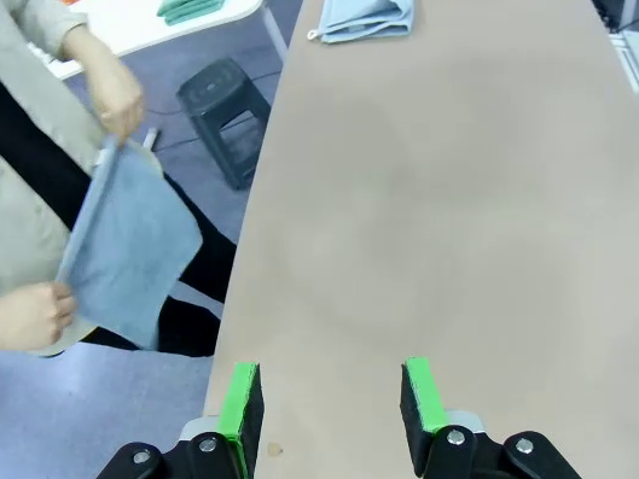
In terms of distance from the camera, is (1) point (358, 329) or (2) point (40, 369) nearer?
(1) point (358, 329)

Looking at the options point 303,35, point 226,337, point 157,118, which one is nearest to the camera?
point 226,337

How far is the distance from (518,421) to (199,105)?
147.9 centimetres

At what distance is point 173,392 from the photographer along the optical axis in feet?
4.972

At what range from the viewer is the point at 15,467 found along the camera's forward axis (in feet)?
5.111

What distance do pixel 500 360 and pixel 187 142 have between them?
2018 millimetres

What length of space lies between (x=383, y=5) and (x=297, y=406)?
26.69 inches

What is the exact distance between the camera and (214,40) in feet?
8.344

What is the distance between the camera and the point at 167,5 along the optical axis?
3.173 feet

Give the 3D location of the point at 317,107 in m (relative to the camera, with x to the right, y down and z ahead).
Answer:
(-0.005, -0.212, 0.685)

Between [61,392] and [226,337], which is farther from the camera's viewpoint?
[61,392]

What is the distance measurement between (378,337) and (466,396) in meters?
0.121

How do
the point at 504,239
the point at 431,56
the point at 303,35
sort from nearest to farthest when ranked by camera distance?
the point at 504,239, the point at 431,56, the point at 303,35

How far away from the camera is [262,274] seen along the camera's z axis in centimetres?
57.1

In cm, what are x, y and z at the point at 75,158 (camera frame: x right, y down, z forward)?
(-31.7, -10.9, 50.5)

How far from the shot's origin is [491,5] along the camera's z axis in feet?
2.309

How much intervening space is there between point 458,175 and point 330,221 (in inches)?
7.11

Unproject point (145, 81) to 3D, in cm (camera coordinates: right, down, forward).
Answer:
(-112.4, -103.4, 256.8)

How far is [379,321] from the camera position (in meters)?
0.496

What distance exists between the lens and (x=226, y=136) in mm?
1985

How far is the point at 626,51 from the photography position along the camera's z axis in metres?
0.738

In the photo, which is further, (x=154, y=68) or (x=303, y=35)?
(x=154, y=68)

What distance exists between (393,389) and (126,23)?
48.69 inches
